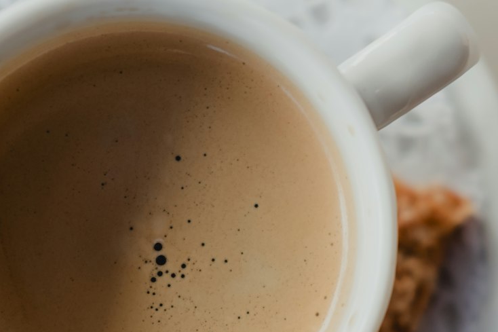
> Please work out how wide the mug handle is. No need to be exact. Say it as you would aloud.
thirteen millimetres
> Camera distance of the mug handle? No need to be exact. Say it as you would aloud.
two hundred nineteen millimetres
